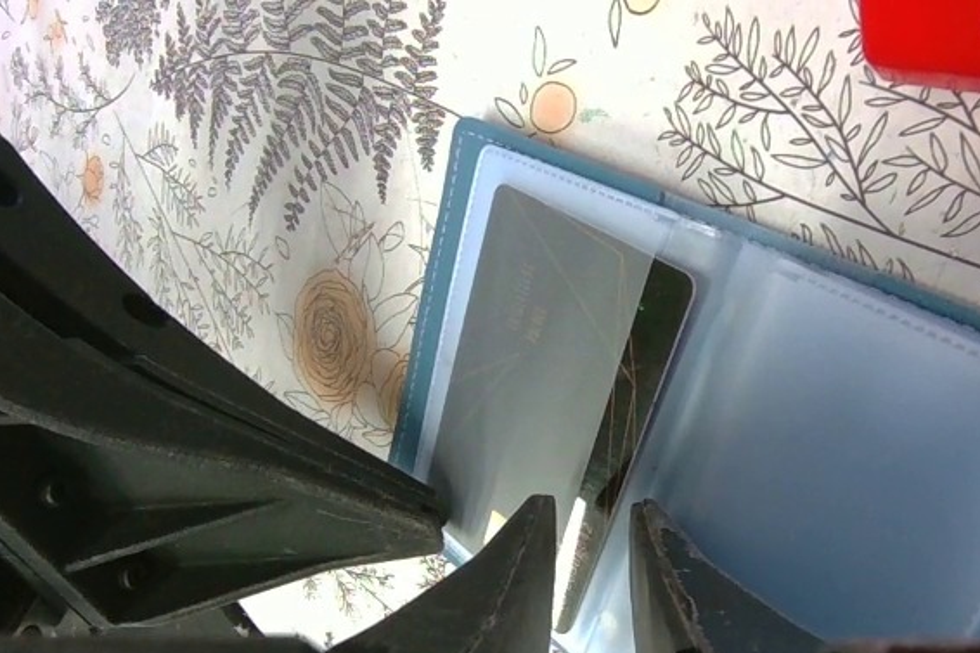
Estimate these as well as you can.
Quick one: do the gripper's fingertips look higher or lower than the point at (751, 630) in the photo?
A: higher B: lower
A

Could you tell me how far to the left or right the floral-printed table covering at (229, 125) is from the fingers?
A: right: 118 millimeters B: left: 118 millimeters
B

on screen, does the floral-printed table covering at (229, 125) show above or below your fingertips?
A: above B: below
A

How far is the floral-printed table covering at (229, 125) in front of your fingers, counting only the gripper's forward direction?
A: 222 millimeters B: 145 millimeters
B

